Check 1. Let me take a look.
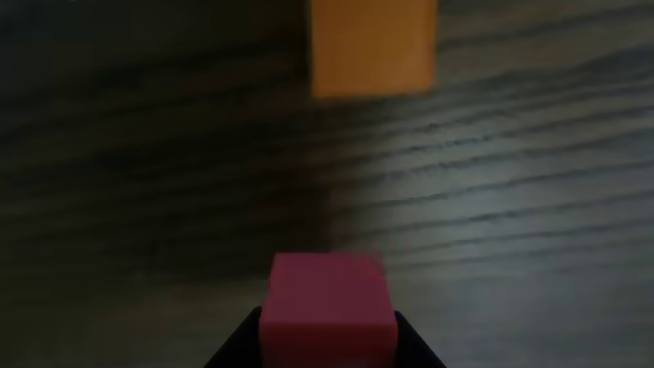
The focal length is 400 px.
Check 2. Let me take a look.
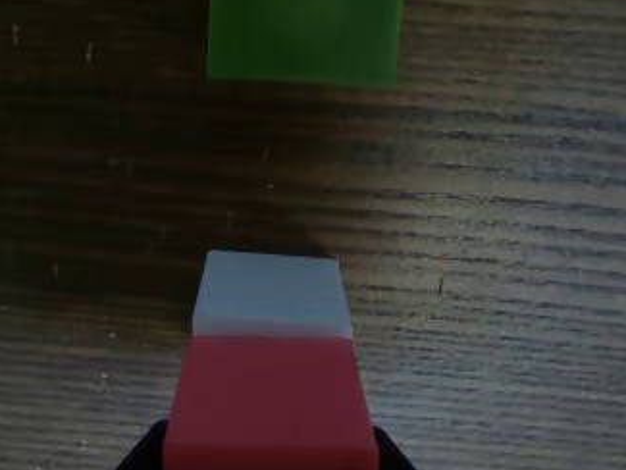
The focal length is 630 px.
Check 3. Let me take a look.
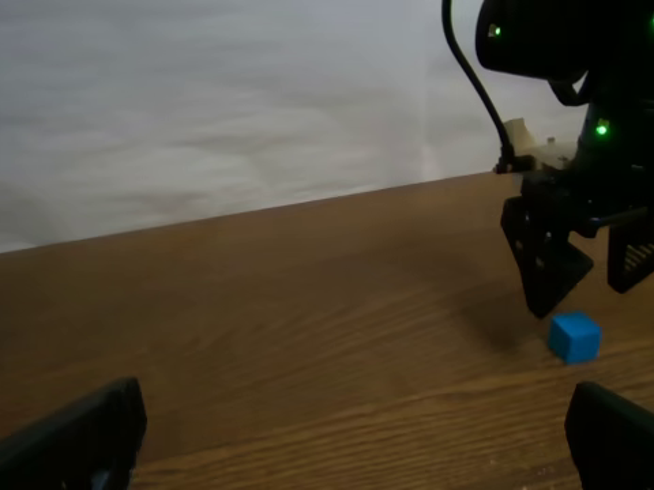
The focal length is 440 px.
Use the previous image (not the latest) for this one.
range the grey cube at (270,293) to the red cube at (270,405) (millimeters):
29
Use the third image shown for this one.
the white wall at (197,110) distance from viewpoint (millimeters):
572
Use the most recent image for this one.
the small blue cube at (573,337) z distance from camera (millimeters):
315
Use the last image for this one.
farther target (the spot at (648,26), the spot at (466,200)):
spot at (466,200)
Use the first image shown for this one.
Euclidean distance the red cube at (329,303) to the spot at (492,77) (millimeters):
77
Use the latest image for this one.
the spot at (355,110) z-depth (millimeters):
606
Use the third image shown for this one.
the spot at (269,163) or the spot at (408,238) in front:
spot at (408,238)
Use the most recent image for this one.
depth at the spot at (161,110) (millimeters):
565
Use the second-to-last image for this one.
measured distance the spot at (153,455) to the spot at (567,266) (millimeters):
88
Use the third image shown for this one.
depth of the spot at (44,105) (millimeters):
540
